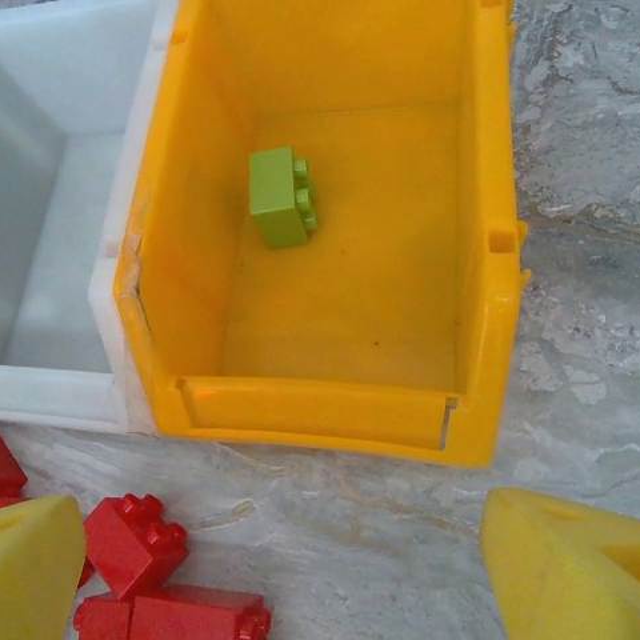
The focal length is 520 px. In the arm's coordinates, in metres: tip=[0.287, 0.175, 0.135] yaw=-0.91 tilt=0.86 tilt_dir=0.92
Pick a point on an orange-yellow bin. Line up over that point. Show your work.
Orange-yellow bin: pixel (362, 339)
Going straight down, the gripper lands at: (370, 523)
Offset right in the image ≈ 0.003 m
Offset up in the image ≈ 0.072 m
Image right, in the arm's axes = (cos(yaw), sin(yaw)) = (cos(-0.91), sin(-0.91)) = (0.614, -0.790)
Image up, in the arm's axes = (-sin(yaw), cos(yaw)) = (0.790, 0.614)
Move = offset right × image right + offset up × image up = 0.003 × (0.614, -0.790) + 0.072 × (0.790, 0.614) = (0.059, 0.042) m
Goal = tip + move = (0.287, 0.175) + (0.059, 0.042) = (0.346, 0.217) m
Length of the move = √(0.059² + 0.042²) = 0.072 m
Already lined up (within 0.02 m)? 0.072 ≥ 0.02, so no
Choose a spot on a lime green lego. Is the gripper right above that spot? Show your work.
Lime green lego: pixel (282, 187)
Going straight down, the gripper lands at: (370, 523)
Offset right in the image ≈ -0.021 m
Offset up in the image ≈ 0.131 m
Image right, in the arm's axes = (cos(yaw), sin(yaw)) = (cos(-0.91), sin(-0.91)) = (0.614, -0.790)
Image up, in the arm's axes = (-sin(yaw), cos(yaw)) = (0.790, 0.614)
Move = offset right × image right + offset up × image up = -0.021 × (0.614, -0.790) + 0.131 × (0.790, 0.614) = (0.091, 0.097) m
Goal = tip + move = (0.287, 0.175) + (0.091, 0.097) = (0.378, 0.272) m
Length of the move = √(0.091² + 0.097²) = 0.133 m
Lined up (within 0.02 m)? 0.133 ≥ 0.02, so no
